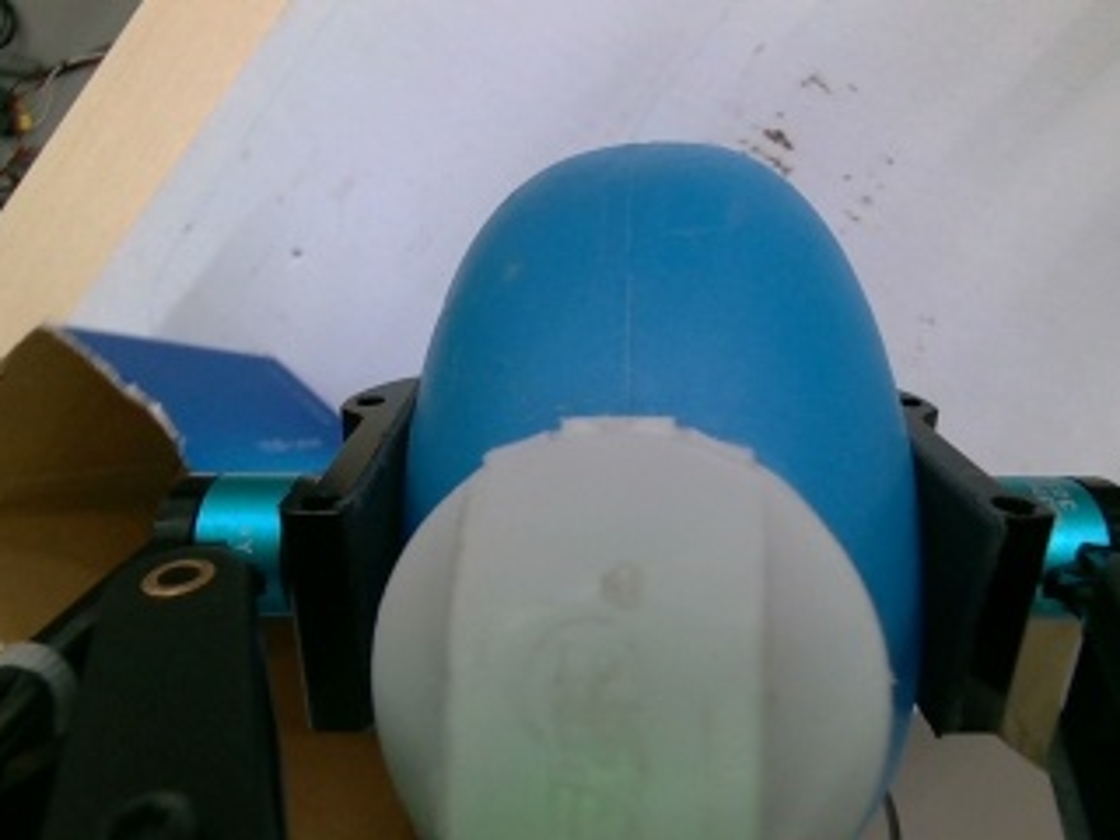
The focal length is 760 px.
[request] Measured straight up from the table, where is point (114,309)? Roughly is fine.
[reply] Its height is 0 cm.
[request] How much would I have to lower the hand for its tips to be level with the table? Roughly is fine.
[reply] The tips are 29 cm up.
